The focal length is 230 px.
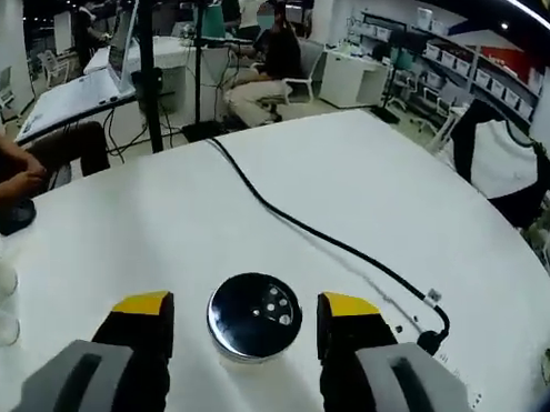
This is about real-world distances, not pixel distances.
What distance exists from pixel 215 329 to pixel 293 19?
642.7 cm

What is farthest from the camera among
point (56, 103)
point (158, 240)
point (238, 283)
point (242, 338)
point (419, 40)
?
point (419, 40)

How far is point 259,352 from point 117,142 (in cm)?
203.1

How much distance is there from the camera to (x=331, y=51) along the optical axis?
8.575 ft

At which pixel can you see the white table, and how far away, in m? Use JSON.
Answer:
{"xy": [359, 202], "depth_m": 0.401}

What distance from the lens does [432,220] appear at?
401 mm

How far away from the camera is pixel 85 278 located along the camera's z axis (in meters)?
0.21

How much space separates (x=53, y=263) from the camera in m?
0.21

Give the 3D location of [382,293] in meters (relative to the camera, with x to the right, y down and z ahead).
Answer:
(0.147, 0.118, 0.275)

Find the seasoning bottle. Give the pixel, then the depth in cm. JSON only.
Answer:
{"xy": [255, 317], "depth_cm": 11.9}

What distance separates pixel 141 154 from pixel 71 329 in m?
1.77

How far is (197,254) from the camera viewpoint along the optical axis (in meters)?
0.28

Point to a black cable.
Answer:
(329,239)

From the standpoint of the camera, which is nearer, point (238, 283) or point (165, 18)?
point (238, 283)

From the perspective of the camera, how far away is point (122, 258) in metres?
0.25

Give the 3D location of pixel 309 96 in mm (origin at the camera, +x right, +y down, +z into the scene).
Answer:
(318, -935, 1841)

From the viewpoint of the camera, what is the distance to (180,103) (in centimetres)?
188.9

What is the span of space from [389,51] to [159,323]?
5.49 metres

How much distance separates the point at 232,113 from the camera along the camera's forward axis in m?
1.83

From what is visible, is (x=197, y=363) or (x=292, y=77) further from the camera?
(x=292, y=77)
